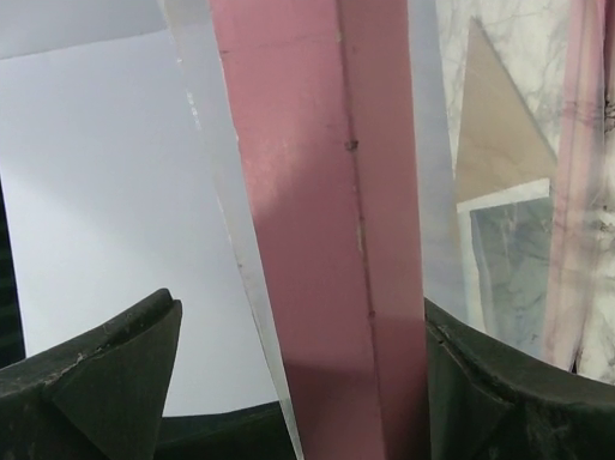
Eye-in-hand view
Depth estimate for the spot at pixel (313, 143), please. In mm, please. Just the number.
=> 81
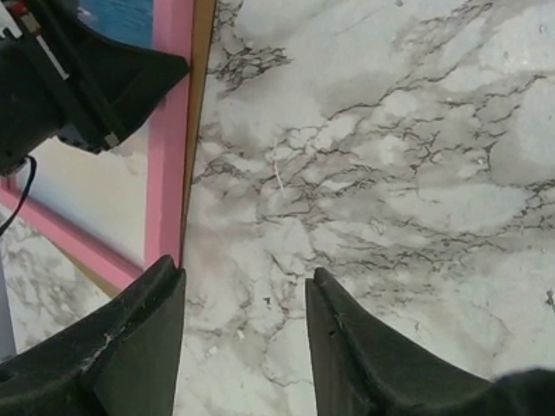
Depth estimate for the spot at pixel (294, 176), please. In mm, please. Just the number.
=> 362
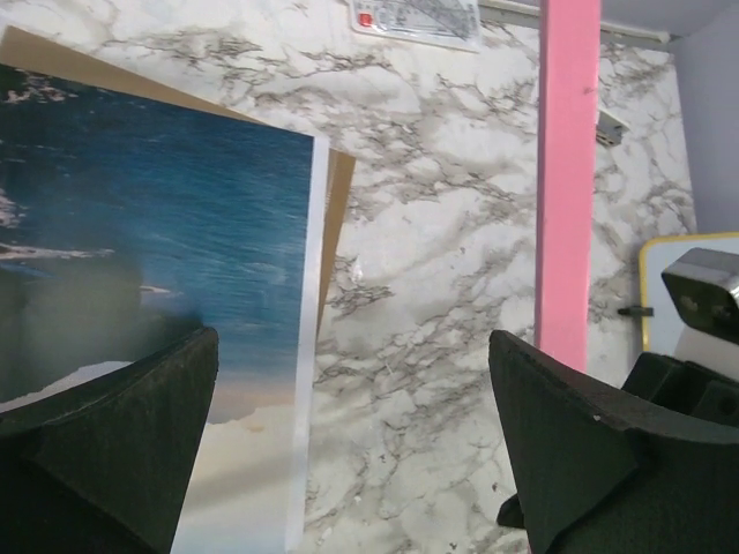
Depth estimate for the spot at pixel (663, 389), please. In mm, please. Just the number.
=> 220
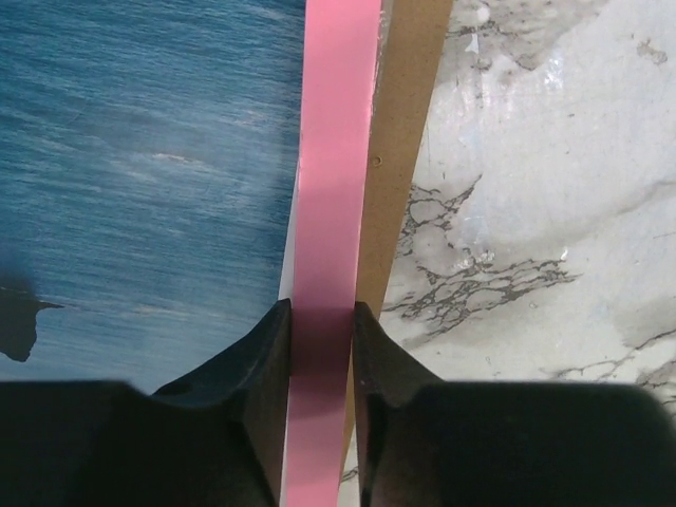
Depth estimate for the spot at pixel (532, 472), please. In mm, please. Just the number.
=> 29
